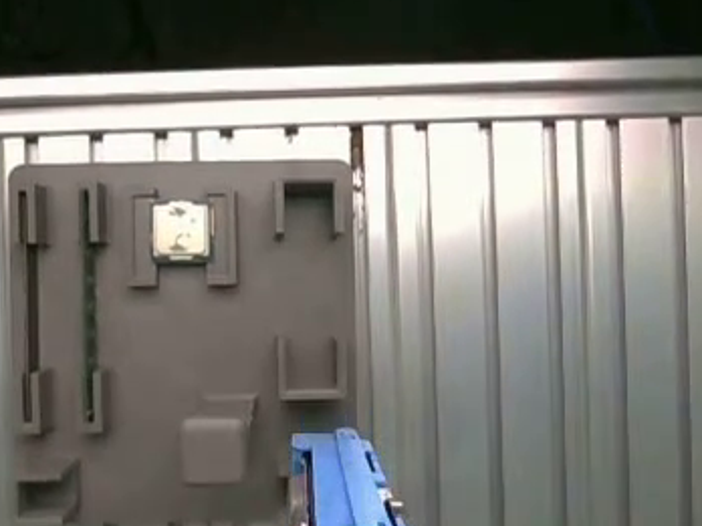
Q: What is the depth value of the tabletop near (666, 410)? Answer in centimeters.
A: 50.7 cm from the camera.
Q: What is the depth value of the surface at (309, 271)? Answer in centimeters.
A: 48.4 cm from the camera.
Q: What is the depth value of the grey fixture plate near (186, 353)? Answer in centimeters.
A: 47.6 cm from the camera.
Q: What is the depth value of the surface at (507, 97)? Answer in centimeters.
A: 50.8 cm from the camera.
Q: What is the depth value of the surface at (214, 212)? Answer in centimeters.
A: 47.1 cm from the camera.
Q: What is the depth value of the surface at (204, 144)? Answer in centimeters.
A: 48.9 cm from the camera.
